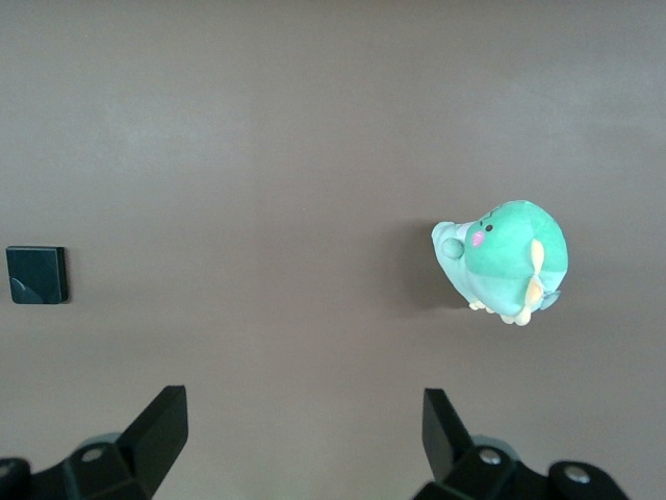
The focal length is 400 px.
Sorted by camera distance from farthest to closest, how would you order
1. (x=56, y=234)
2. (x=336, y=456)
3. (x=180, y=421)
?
(x=336, y=456)
(x=56, y=234)
(x=180, y=421)

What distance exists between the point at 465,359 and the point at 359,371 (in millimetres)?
162

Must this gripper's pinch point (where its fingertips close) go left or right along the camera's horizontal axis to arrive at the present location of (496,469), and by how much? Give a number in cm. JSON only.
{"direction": "right", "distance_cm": 5.1}

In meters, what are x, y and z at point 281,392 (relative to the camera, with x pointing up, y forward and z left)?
(-0.217, 0.621, 0.084)

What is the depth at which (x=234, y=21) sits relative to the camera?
1.752 ft

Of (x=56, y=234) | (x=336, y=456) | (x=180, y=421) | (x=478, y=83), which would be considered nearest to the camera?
(x=180, y=421)

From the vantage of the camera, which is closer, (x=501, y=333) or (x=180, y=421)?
(x=180, y=421)

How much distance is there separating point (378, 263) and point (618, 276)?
356 millimetres

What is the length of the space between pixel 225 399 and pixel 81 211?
0.350 meters

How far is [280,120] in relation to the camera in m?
0.555

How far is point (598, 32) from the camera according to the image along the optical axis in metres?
0.535

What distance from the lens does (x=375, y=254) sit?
23.05 inches

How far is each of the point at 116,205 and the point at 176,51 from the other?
23.0 centimetres

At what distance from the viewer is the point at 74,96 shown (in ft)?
1.806

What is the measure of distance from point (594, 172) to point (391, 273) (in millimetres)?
320

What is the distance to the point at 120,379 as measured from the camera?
0.619 m

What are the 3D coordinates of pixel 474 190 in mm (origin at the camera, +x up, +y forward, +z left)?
(87, 570, -196)

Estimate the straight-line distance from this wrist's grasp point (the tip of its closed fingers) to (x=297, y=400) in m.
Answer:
0.493

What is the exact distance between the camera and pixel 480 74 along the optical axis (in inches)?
21.43

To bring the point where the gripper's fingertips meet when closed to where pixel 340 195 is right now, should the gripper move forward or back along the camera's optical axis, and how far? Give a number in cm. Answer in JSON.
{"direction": "forward", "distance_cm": 40.8}

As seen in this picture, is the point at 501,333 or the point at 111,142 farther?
the point at 501,333

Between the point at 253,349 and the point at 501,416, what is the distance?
39.9 centimetres

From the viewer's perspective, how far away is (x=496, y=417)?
62.6cm

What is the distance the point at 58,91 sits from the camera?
549mm

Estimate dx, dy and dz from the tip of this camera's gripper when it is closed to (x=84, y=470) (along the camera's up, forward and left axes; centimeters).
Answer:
(0.3, -6.0, 5.4)

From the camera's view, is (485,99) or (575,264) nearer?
(485,99)

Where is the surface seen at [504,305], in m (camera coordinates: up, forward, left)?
(-0.058, 0.427, -0.179)
